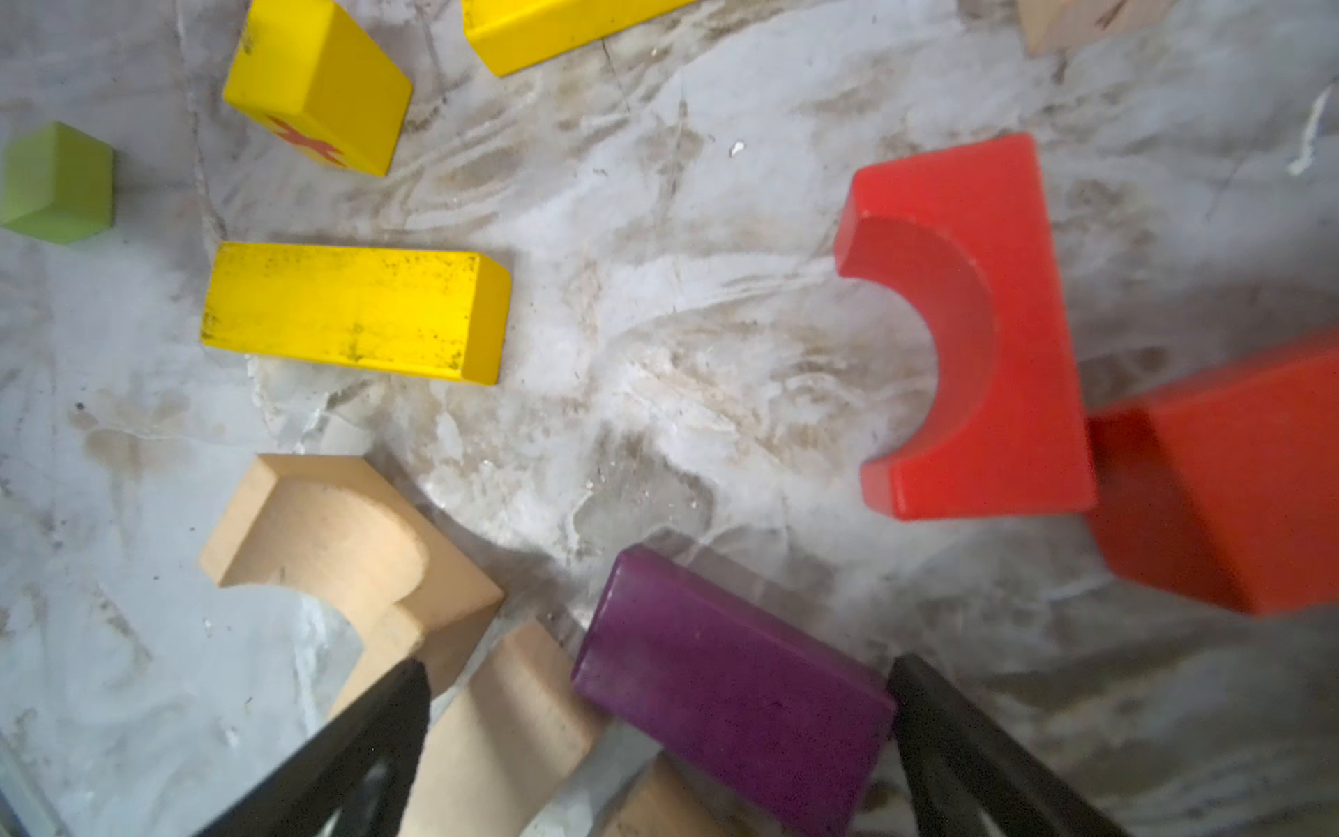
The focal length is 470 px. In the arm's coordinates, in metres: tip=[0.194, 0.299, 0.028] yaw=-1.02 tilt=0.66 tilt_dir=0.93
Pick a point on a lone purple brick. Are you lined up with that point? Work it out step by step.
Lone purple brick: pixel (731, 696)
Spot straight below the gripper: (663, 683)
Gap right in the image ≈ 0.014 m
Gap up in the image ≈ 0.000 m
Image right, in the arm's axes = (cos(yaw), sin(yaw)) = (cos(-1.02), sin(-1.02)) = (0.523, -0.852)
Image up, in the arm's axes = (-sin(yaw), cos(yaw)) = (0.852, 0.523)
Move = gap right × image right + gap up × image up = 0.014 × (0.523, -0.852) + 0.000 × (0.852, 0.523) = (0.007, -0.012) m
Target = tip + move = (0.194, 0.299) + (0.007, -0.012) = (0.201, 0.287) m
Length of the move = √(0.007² + (-0.012)²) = 0.014 m
Lined up (within 0.02 m)? 0.014 < 0.02, so yes
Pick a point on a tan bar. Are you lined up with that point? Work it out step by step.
Tan bar: pixel (508, 731)
Spot straight below the gripper: (663, 683)
Gap right in the image ≈ -0.035 m
Gap up in the image ≈ -0.013 m
Image right, in the arm's axes = (cos(yaw), sin(yaw)) = (cos(-1.02), sin(-1.02)) = (0.523, -0.852)
Image up, in the arm's axes = (-sin(yaw), cos(yaw)) = (0.852, 0.523)
Move = gap right × image right + gap up × image up = -0.035 × (0.523, -0.852) + (-0.013) × (0.852, 0.523) = (-0.029, 0.023) m
Target = tip + move = (0.194, 0.299) + (-0.029, 0.023) = (0.165, 0.322) m
Length of the move = √((-0.029)² + 0.023²) = 0.037 m
Lined up (within 0.02 m)? 0.037 ≥ 0.02, so no
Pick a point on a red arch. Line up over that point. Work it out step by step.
Red arch: pixel (999, 326)
Spot straight below the gripper: (663, 683)
Gap right in the image ≈ 0.059 m
Gap up in the image ≈ 0.060 m
Image right, in the arm's axes = (cos(yaw), sin(yaw)) = (cos(-1.02), sin(-1.02)) = (0.523, -0.852)
Image up, in the arm's axes = (-sin(yaw), cos(yaw)) = (0.852, 0.523)
Move = gap right × image right + gap up × image up = 0.059 × (0.523, -0.852) + 0.060 × (0.852, 0.523) = (0.082, -0.019) m
Target = tip + move = (0.194, 0.299) + (0.082, -0.019) = (0.276, 0.280) m
Length of the move = √(0.082² + (-0.019)²) = 0.084 m
Lined up before the move (within 0.02 m)? 0.084 ≥ 0.02, so no
